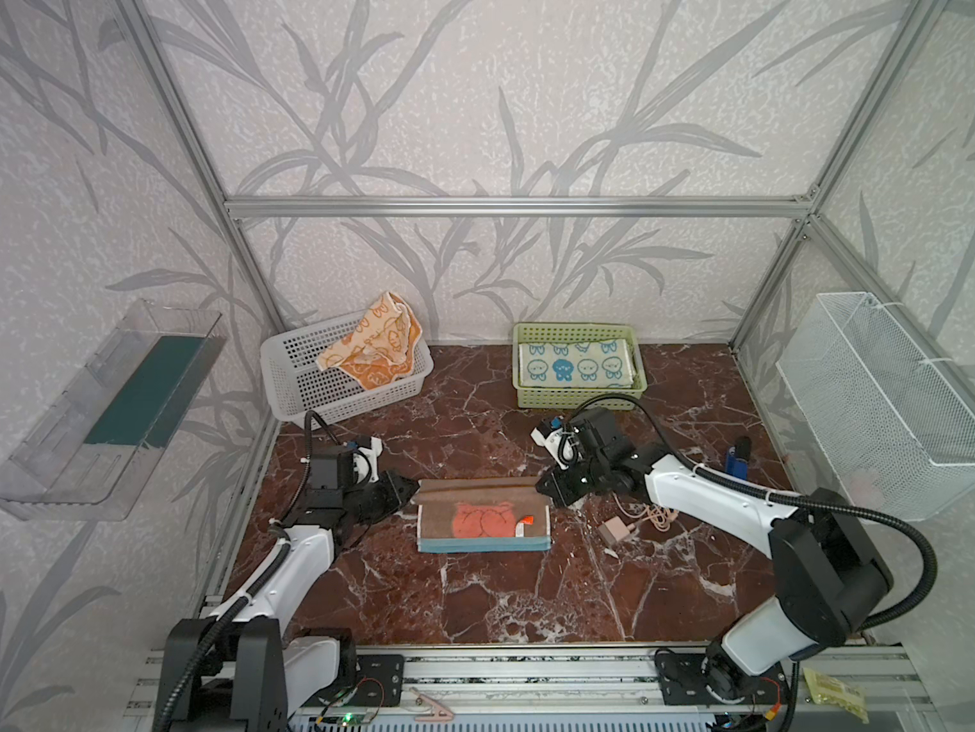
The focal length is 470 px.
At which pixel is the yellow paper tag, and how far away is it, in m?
(824, 690), 0.735 m
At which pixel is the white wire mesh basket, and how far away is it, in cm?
(880, 440), 80.7 cm
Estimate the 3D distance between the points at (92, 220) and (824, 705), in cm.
131.4
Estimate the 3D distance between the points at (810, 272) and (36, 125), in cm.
133.5
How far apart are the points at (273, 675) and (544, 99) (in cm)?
92.2
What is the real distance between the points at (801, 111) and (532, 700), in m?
1.119
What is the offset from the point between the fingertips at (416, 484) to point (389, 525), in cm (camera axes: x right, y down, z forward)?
-6.2, 9.2, 5.1
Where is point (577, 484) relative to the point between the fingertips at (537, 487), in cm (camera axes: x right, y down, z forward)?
5.5, -2.8, -10.9
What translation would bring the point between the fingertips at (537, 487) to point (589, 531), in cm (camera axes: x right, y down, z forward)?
10.4, 9.3, 3.6
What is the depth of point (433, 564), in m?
0.886
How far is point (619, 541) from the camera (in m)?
0.895
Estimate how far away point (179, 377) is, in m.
0.682
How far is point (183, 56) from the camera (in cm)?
77.9
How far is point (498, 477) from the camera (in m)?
1.002
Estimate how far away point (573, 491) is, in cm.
78.8
